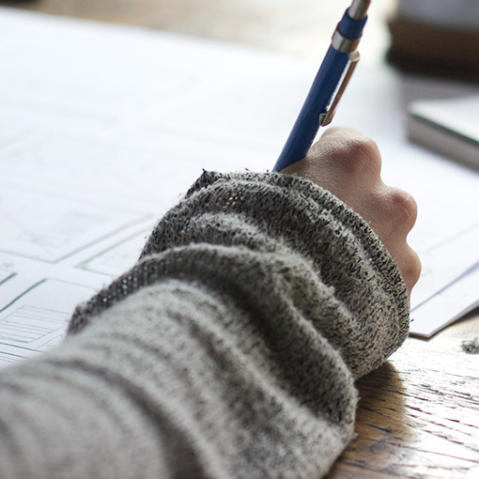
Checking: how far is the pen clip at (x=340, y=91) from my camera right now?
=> 44.5 centimetres.
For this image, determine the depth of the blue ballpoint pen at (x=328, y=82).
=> 44.3 centimetres.
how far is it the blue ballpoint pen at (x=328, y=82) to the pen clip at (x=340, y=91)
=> 0.5 centimetres.
